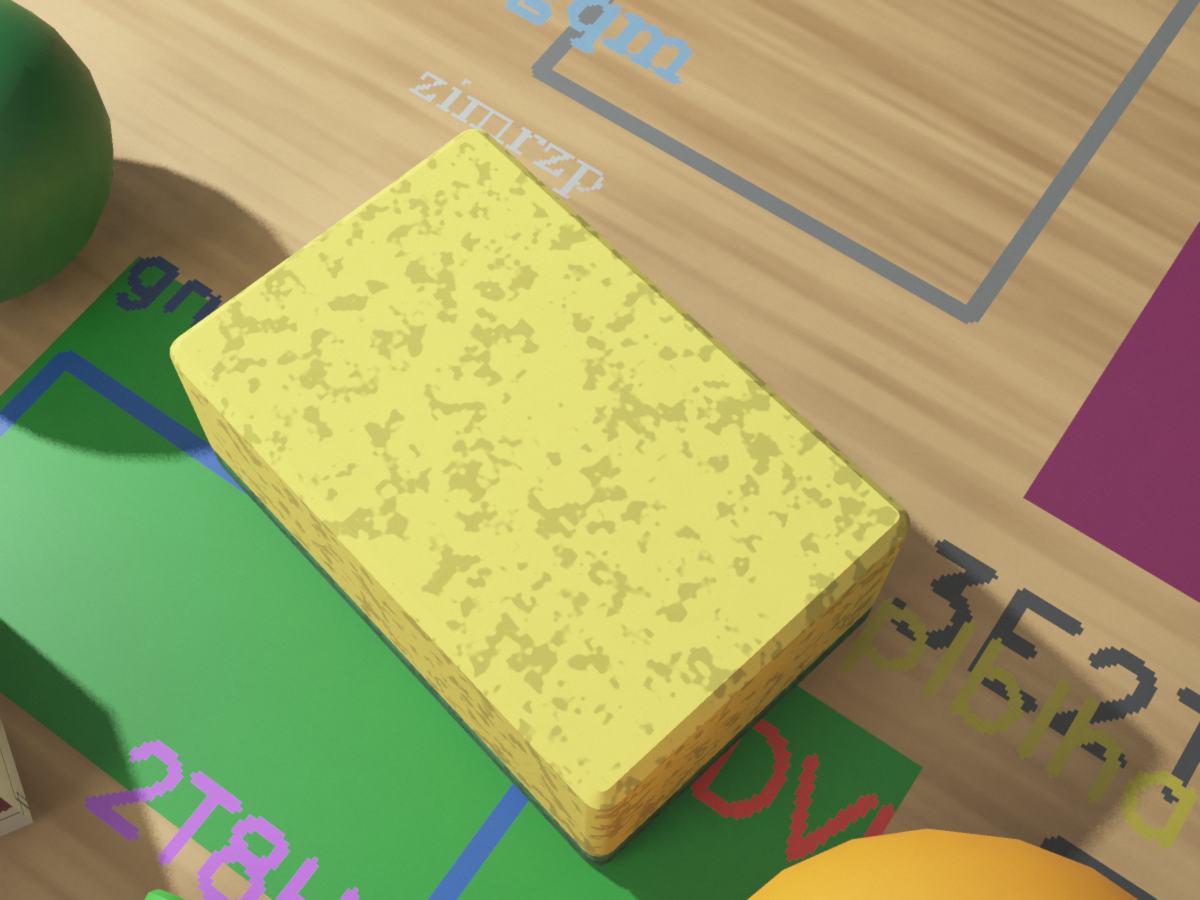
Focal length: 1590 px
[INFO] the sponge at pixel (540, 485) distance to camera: 24 cm
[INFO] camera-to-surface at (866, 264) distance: 31 cm
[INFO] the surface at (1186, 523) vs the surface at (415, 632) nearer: the surface at (415, 632)
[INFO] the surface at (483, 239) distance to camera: 26 cm
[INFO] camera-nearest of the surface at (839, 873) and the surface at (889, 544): the surface at (839, 873)
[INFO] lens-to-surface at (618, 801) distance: 22 cm
